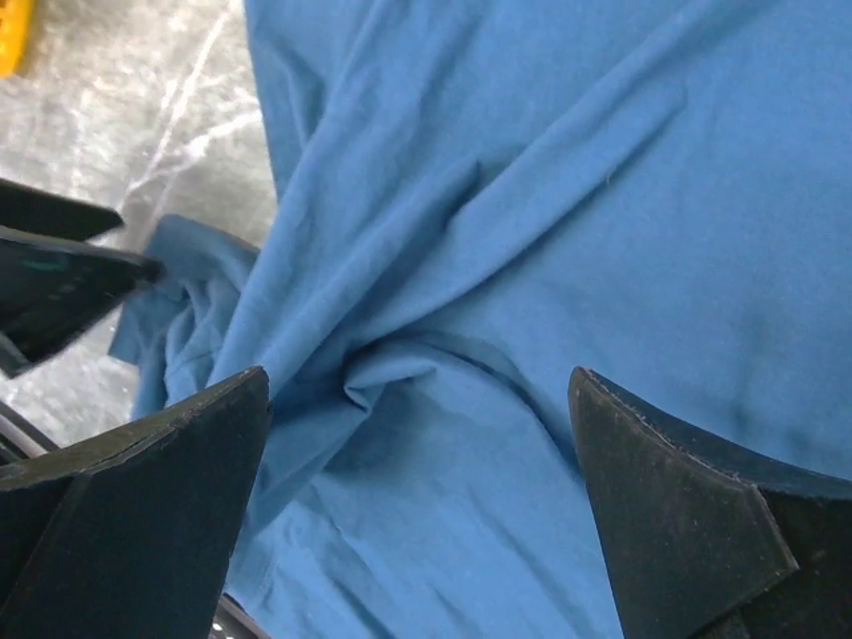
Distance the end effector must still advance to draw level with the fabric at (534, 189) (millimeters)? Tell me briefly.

The fabric: 118 mm.

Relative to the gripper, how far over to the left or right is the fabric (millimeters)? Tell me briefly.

Estimate: 49 mm right.

